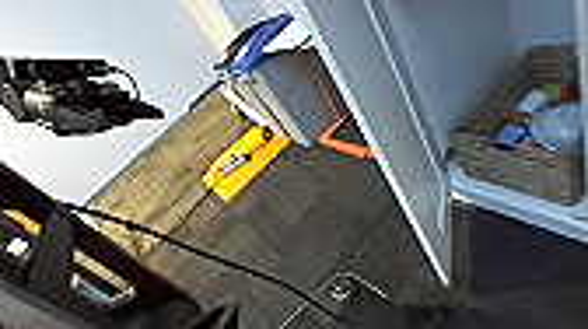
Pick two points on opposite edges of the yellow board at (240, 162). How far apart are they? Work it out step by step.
Actual size ≈ 49.3 cm
Opposite edges: (215, 189), (264, 139)
Apparent size = √((264 - 215)² + (189 - 139)²) = 70 px
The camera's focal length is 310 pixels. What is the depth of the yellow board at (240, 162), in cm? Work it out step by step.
Depth = focal length × actual size / apparent size = 310 × 49.3 / 70 = 218.3 cm
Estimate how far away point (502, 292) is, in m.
0.86
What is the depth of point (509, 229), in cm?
96.7
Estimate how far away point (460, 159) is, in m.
1.03
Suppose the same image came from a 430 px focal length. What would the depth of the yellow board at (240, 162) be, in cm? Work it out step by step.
Depth = focal length × actual size / apparent size = 430 × 49.3 / 70 = 302.8 cm
